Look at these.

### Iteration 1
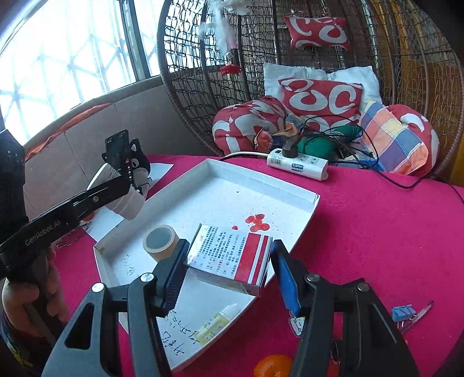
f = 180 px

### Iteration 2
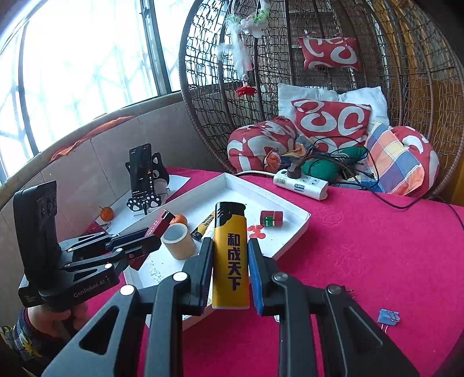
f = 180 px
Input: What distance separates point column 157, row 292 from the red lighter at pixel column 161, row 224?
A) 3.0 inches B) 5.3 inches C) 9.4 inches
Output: B) 5.3 inches
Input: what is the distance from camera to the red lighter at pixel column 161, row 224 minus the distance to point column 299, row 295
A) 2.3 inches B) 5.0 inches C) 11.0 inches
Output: B) 5.0 inches
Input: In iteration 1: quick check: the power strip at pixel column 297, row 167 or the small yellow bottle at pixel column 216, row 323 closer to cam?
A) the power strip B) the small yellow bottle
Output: B) the small yellow bottle
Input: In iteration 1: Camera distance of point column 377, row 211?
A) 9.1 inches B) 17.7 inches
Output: A) 9.1 inches
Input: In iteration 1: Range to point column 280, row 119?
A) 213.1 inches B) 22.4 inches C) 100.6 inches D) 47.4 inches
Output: B) 22.4 inches
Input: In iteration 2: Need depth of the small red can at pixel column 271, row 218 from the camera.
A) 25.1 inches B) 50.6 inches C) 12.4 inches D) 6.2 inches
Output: C) 12.4 inches
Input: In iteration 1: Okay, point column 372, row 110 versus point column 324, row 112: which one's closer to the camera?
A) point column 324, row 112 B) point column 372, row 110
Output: B) point column 372, row 110
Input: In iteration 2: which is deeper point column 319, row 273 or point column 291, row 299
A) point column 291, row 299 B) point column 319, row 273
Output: B) point column 319, row 273
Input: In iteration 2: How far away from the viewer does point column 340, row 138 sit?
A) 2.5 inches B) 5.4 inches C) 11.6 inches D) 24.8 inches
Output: D) 24.8 inches
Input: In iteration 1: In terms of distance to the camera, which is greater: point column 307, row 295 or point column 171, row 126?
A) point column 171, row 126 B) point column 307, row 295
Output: A) point column 171, row 126
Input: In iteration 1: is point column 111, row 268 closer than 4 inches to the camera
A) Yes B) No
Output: B) No
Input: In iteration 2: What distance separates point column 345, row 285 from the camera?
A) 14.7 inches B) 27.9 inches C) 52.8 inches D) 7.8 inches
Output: D) 7.8 inches
